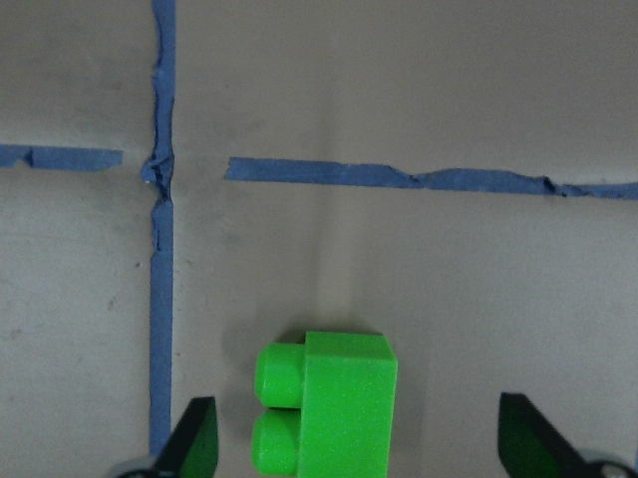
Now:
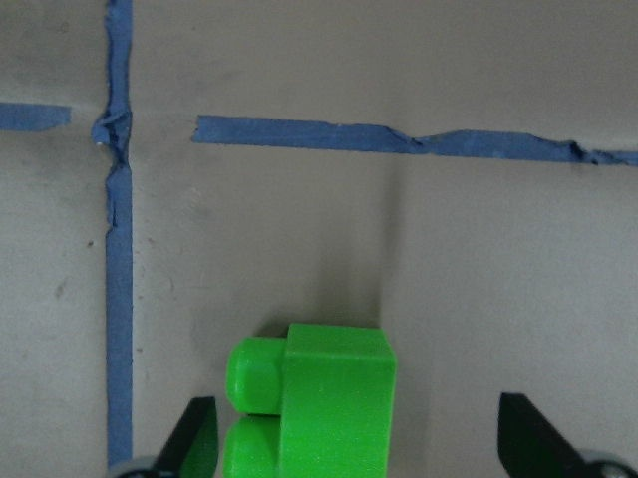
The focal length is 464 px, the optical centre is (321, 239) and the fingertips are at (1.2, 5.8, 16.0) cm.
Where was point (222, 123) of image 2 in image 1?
[250, 164]
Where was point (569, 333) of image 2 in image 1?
[544, 338]
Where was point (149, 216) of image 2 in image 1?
[187, 241]
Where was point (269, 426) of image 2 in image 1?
[291, 418]
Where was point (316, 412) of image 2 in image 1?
[330, 406]
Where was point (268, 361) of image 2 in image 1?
[290, 363]
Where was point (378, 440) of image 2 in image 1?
[382, 430]
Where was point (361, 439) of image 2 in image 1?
[367, 429]
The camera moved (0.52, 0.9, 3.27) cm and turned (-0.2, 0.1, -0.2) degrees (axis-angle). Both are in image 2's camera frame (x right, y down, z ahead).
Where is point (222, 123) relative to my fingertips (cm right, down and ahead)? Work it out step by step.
In image 1: (250, 164)
Lens distortion: small
Corrected for the turn = (250, 164) rotated by (0.2, -0.1, 0.2) degrees = (249, 162)
Disparity in y = 162 - 123 = 39 px
Pixels from centre = 162 - 239 = -77 px
Depth = (focal length * move down - pixels from centre * move ahead) / disparity = (464 * 0.9 - (-77) * 3.27) / 39 = (417.6 - (-251.79)) / 39 = 669.39 / 39 = 17.2 cm
Right of the camera = (x - centre x) * depth / focal length = (222 - 321) * 17.2 / 464 = -3.7 cm
Down from the camera = (y - centre y) * depth / focal length = (123 - 239) * 17.2 / 464 = -4.3 cm
Offset = (right, down, depth) - fingertips = (-3.7, -4.3, 17.2) - (1.2, 5.8, 16.0) = (-4.9, -10.1, 1.2) cm
Between the fingers? no
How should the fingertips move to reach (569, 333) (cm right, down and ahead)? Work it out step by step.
In image 1: (544, 338)
Lens distortion: small
Corrected for the turn = (544, 338) rotated by (0.2, -0.1, 0.2) degrees = (542, 337)
Disparity in x = 542 - 569 = -27 px
Pixels from centre = 542 - 321 = 221 px
Depth = (focal length * move right - pixels from centre * move ahead) / disparity = (464 * 0.52 - 221 * 3.27) / (-27) = (241.28 - 722.67) / (-27) = -481.39 / (-27) = 17.8 cm
Right of the camera = (x - centre x) * depth / focal length = (569 - 321) * 17.8 / 464 = 9.5 cm
Down from the camera = (y - centre y) * depth / focal length = (333 - 239) * 17.8 / 464 = 3.6 cm
Offset = (right, down, depth) - fingertips = (9.5, 3.6, 17.8) - (1.2, 5.8, 16.0) = (8.3, -2.2, 1.8) cm
Between the fingers? no
